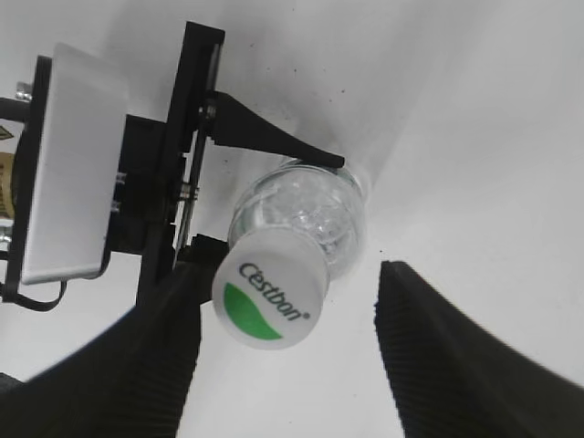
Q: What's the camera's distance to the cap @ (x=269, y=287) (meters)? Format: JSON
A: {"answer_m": 0.121}
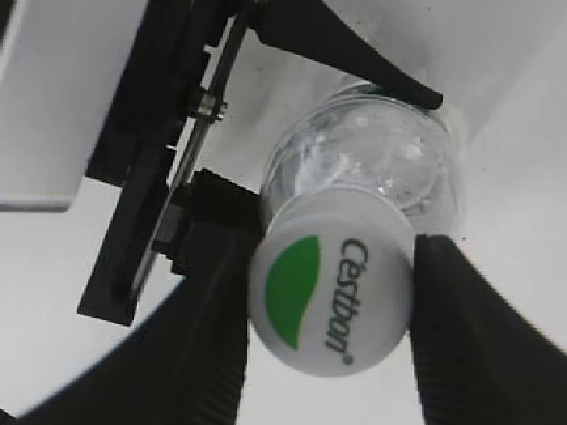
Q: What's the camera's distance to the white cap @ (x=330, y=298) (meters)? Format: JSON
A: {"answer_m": 0.114}
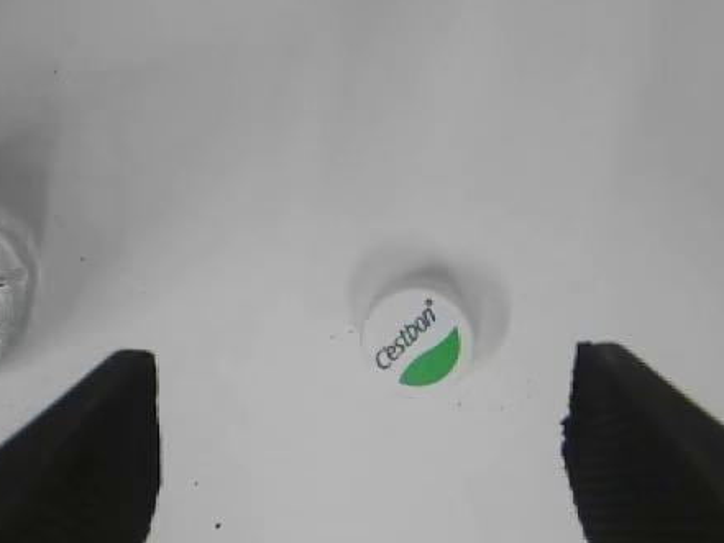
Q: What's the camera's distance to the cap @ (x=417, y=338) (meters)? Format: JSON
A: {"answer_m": 0.209}
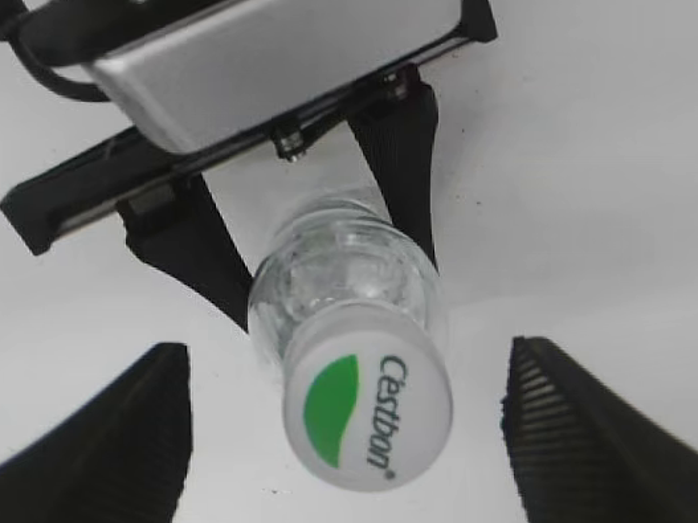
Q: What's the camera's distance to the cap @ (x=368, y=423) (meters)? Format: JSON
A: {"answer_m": 0.116}
